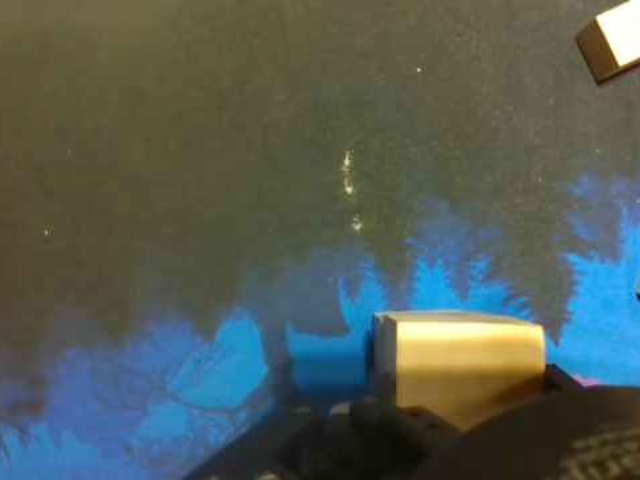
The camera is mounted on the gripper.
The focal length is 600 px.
Please compute the straight-line distance between the spot at pixel column 348, row 128 and the spot at pixel column 442, row 96. [centimeters] Answer in a sentence.
Answer: The spot at pixel column 348, row 128 and the spot at pixel column 442, row 96 are 5.7 centimetres apart.
Range to the spot at pixel column 167, row 258, in centimeters? Answer in a sentence.
Answer: The picture puts the spot at pixel column 167, row 258 at a depth of 34.3 centimetres.
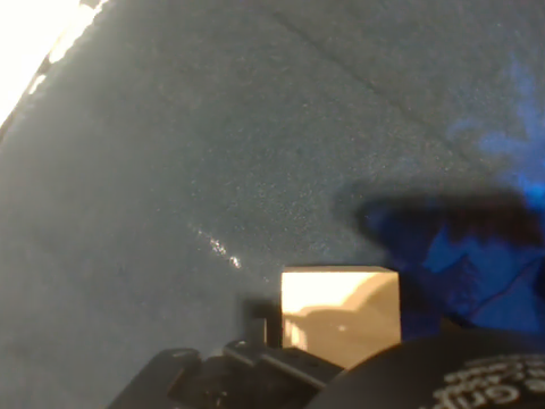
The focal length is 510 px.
Please compute the straight-line distance between the spot at pixel column 70, row 61 and the spot at pixel column 491, row 249. [centimeters] Answer in a sentence.
Answer: The spot at pixel column 70, row 61 and the spot at pixel column 491, row 249 are 23.9 centimetres apart.
Range to the spot at pixel column 51, row 32, in centimeters? Answer in a sentence.
Answer: The picture puts the spot at pixel column 51, row 32 at a depth of 27.7 centimetres.
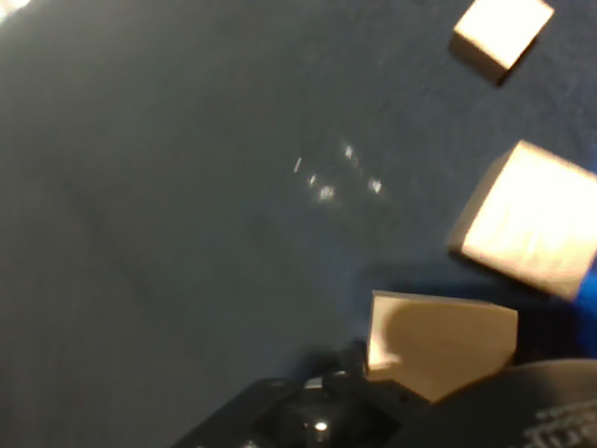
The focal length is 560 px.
Please compute the straight-line distance between the spot at pixel column 374, row 278 and the spot at pixel column 572, row 253. [centimeters] Answer in a sentence.
Answer: The spot at pixel column 374, row 278 and the spot at pixel column 572, row 253 are 9.3 centimetres apart.
Range to the spot at pixel column 39, row 133, in centimeters? Answer in a sentence.
Answer: The picture puts the spot at pixel column 39, row 133 at a depth of 29.5 centimetres.
